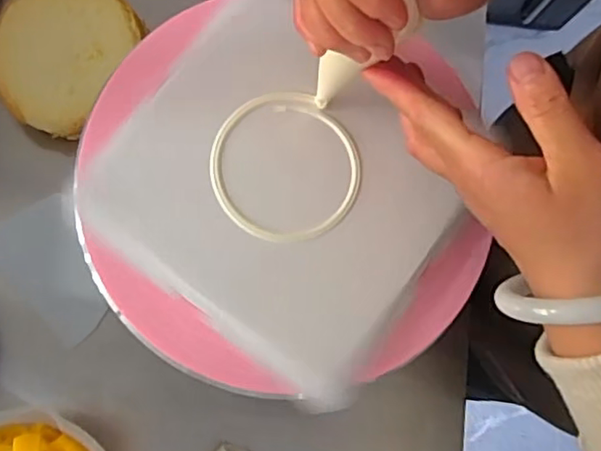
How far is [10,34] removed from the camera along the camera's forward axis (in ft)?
1.582

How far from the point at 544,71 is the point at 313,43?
0.369ft

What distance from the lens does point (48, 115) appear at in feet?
1.586

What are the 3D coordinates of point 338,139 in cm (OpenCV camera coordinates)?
(2.5, -6.0, 41.1)

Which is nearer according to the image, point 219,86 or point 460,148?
point 460,148

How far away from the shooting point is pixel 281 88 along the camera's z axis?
41.0cm

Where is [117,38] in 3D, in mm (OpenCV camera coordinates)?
(-164, -169, 503)

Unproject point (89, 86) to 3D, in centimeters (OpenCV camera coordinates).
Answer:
(-18.8, -12.5, 49.5)

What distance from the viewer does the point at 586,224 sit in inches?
11.46

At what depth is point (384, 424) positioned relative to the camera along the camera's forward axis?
20.46 inches

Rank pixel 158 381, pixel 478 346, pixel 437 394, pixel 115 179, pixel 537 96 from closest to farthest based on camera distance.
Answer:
1. pixel 537 96
2. pixel 115 179
3. pixel 158 381
4. pixel 437 394
5. pixel 478 346

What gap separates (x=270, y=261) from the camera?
0.393 metres

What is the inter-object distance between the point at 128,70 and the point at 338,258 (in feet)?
0.658

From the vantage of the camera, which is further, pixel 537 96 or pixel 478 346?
pixel 478 346

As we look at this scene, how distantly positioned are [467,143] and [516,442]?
3.624 ft

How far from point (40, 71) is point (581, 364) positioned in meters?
0.454

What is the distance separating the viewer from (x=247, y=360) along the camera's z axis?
15.02 inches

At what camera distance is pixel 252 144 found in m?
0.404

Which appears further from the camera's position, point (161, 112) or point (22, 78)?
point (22, 78)

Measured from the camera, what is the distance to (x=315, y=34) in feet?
1.011

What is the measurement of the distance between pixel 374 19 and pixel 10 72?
349 millimetres

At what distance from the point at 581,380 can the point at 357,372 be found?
0.129m

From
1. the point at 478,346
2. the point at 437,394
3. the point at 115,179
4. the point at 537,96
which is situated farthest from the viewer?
the point at 478,346
